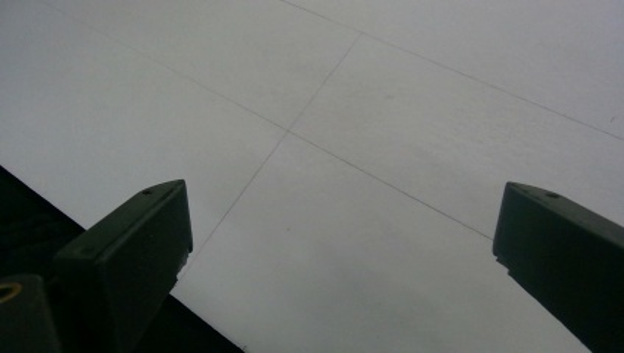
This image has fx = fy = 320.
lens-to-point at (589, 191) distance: 171 millimetres.
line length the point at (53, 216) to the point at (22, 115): 80 millimetres.
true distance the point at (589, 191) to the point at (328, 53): 172 millimetres.
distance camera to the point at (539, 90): 198 millimetres.
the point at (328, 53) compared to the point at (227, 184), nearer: The point at (227, 184).
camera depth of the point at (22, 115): 209 millimetres.
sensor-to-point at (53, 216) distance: 182 millimetres.
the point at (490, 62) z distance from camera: 208 millimetres.
